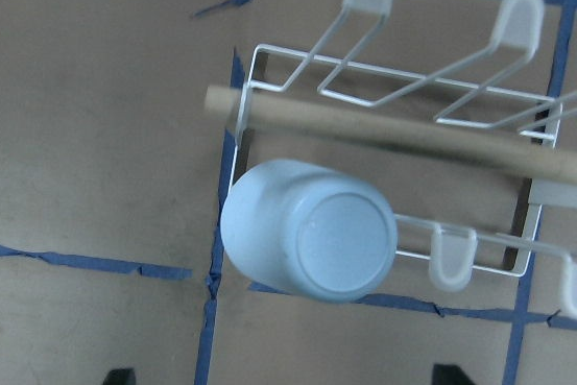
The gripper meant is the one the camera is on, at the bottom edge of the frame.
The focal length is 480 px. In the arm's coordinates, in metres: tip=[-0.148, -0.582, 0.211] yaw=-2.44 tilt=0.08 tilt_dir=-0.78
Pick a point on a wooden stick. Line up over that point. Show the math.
Wooden stick: pixel (491, 150)
Spot straight below the gripper: (264, 276)
Gap right in the image ≈ 0.087 m
Gap up in the image ≈ 0.078 m
Image right, in the arm's axes = (cos(yaw), sin(yaw)) = (cos(-2.44), sin(-2.44)) = (-0.764, -0.645)
Image up, in the arm's axes = (-sin(yaw), cos(yaw)) = (0.645, -0.764)
Move = gap right * image right + gap up * image up = 0.087 * (-0.764, -0.645) + 0.078 * (0.645, -0.764) = (-0.016, -0.116) m
Goal = tip + move = (-0.148, -0.582) + (-0.016, -0.116) = (-0.164, -0.698) m
Distance to move = sqrt((-0.016)^2 + (-0.116)^2) = 0.117 m
Lined up before the move (within 0.02 m)? 0.117 >= 0.02, so no
